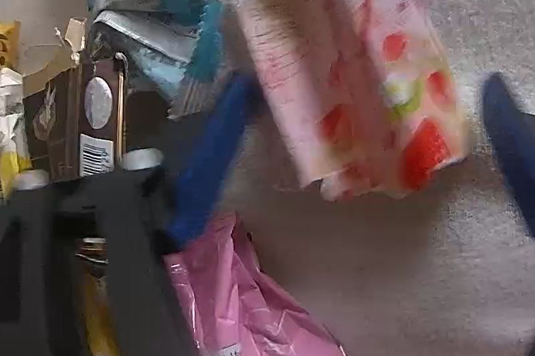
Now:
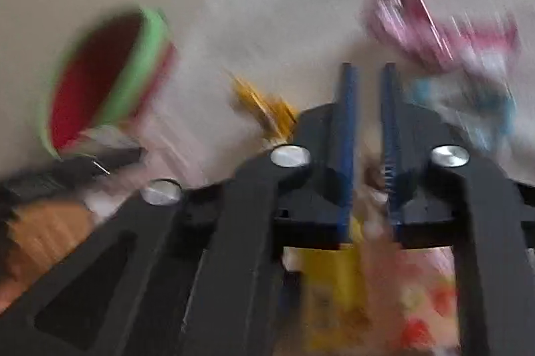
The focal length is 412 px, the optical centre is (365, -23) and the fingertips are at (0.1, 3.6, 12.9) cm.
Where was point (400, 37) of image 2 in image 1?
out of view
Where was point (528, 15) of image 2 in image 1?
out of view
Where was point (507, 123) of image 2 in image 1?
[202, 33]
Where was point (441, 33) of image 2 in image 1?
out of view
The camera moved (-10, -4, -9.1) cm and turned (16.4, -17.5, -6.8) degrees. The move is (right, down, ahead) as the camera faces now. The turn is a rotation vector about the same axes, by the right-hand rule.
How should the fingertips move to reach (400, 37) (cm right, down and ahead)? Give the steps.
Match in image 1: out of view, so can't triangulate
Depth by eye ≈ 29.8 cm
Right of the camera = (x − centre x) × depth / focal length = (400 − 365) × 29.8 / 412 = 2.5 cm
Down from the camera = (y − centre y) × depth / focal length = (37 − (-23)) × 29.8 / 412 = 4.3 cm
Offset = (right, down, depth) − fingertips = (2.5, 4.3, 29.8) − (0.1, 3.6, 12.9) = (2.4, 0.7, 16.9) cm
Would closing now pinch that exact spot? no
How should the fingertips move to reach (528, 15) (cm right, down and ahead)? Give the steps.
Match in image 1: out of view, so can't triangulate
Depth by eye ≈ 30.5 cm
Right of the camera ≈ 12.8 cm
Down from the camera ≈ 3.0 cm
Offset = (right, down, depth) − fingertips = (12.8, 3.0, 30.5) − (0.1, 3.6, 12.9) = (12.7, -0.6, 17.6) cm
Would closing now pinch that exact spot? no
